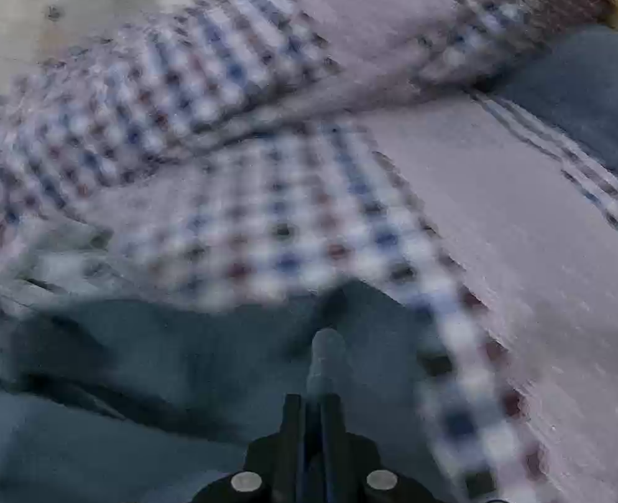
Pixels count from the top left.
Can you see whether the surface at (367, 291) or the surface at (503, 490) is farther from the camera?
the surface at (367, 291)
Can you see whether the surface at (585, 350) or the surface at (386, 215) is farther from the camera?
the surface at (386, 215)
Can you see whether the surface at (479, 429) or the surface at (503, 144) is farther from the camera?
the surface at (503, 144)
Estimate the distance between the camera and the surface at (457, 320).
approximately 28.5 cm
If I drew a straight line from the surface at (479, 429) to the surface at (585, 350), how long would it be?
approximately 12.1 cm
